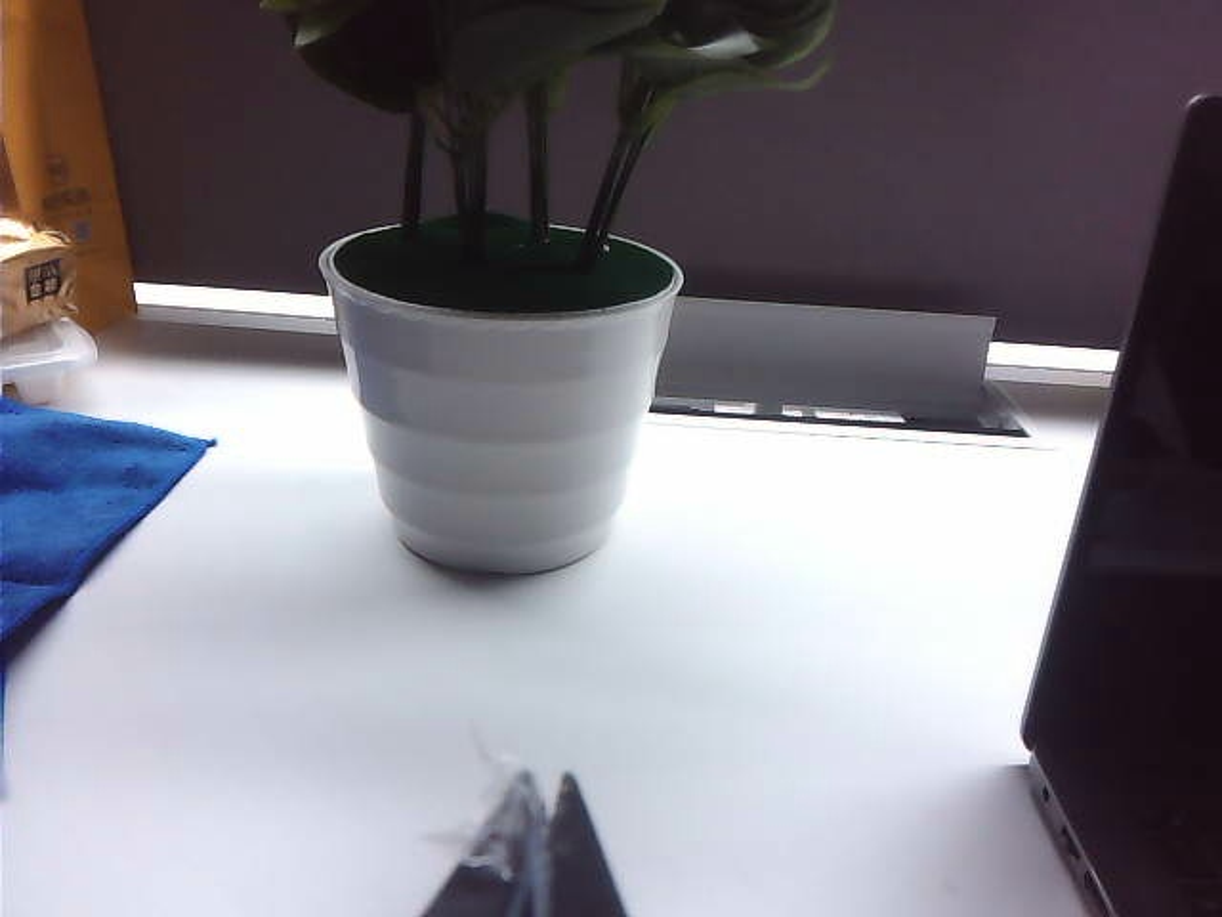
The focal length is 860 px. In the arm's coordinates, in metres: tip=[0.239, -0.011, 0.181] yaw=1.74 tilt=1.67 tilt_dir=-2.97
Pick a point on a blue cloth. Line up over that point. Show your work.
Blue cloth: at (79, 497)
Where the gripper would land: below the picture
Error right in the picture ~ -0.259 m
Error up in the picture ~ 0.314 m
Picture right, in the arm's axes = (cos(yaw), sin(yaw)) = (cos(1.74), sin(1.74)) = (-0.168, 0.986)
Picture up, in the arm's axes = (-sin(yaw), cos(yaw)) = (-0.986, -0.168)
Move = error right * picture right + error up * picture up = -0.259 * (-0.168, 0.986) + 0.314 * (-0.986, -0.168) = (-0.266, -0.308) m
Goal = tip + move = (0.239, -0.011) + (-0.266, -0.308) = (-0.027, -0.319) m
Distance to move = sqrt((-0.266)**2 + (-0.308)**2) = 0.407 m
Lined up already (within 0.02 m)? 0.407 >= 0.02, so no
